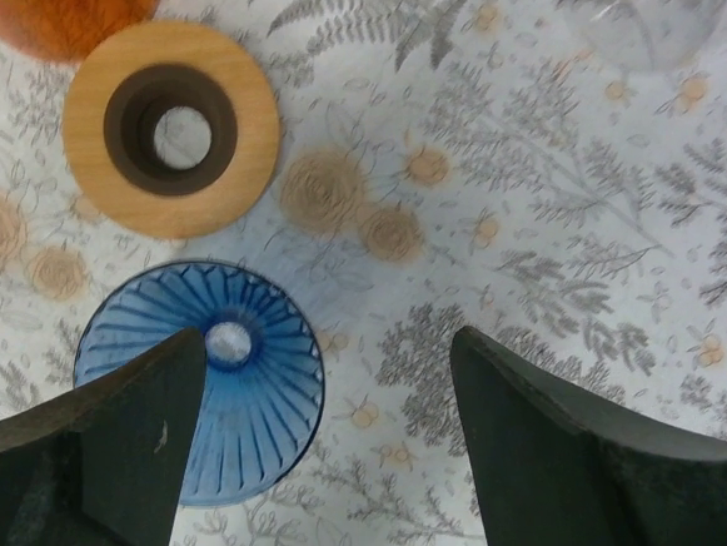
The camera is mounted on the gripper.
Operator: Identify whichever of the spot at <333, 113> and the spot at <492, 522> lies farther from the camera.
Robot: the spot at <333, 113>
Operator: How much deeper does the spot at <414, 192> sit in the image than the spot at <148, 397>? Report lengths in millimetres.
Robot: roughly 183 mm
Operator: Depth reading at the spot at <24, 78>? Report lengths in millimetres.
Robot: roughly 257 mm
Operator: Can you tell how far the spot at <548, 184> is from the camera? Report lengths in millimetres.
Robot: roughly 291 mm
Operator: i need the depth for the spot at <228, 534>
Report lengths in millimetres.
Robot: roughly 290 mm
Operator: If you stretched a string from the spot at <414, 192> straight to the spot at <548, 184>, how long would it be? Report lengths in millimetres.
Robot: roughly 71 mm
